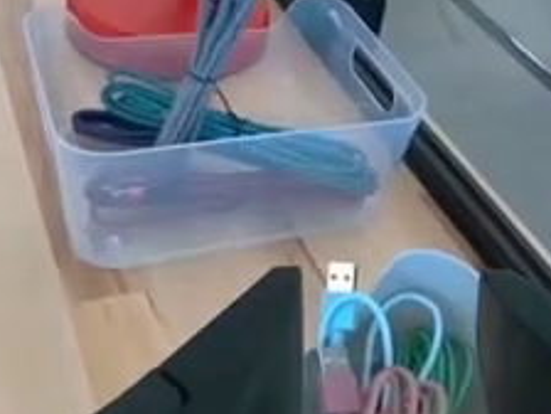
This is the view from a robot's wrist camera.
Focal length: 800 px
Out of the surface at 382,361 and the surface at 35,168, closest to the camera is the surface at 382,361.
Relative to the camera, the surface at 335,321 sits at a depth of 31.7 cm.
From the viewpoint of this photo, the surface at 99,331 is 37.7 cm away.
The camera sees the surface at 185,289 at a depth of 40.3 cm.
